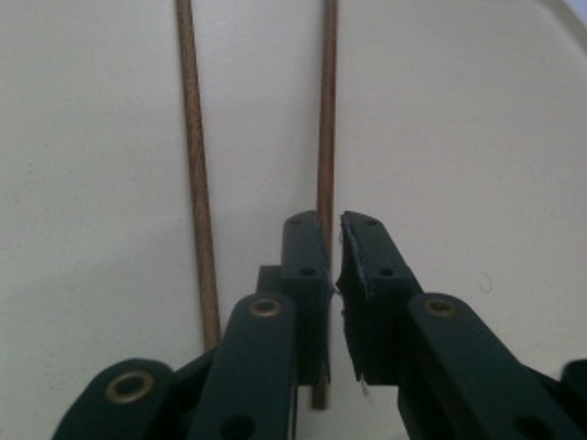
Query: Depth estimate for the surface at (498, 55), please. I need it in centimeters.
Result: about 25.7 centimeters
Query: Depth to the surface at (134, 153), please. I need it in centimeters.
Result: about 14.8 centimeters
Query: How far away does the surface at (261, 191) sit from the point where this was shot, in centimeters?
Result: about 15.7 centimeters
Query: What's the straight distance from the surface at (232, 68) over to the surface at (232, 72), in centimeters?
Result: about 0.2 centimeters
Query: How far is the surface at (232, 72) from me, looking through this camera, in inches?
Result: about 7.1 inches
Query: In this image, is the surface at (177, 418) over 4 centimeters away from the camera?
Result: yes
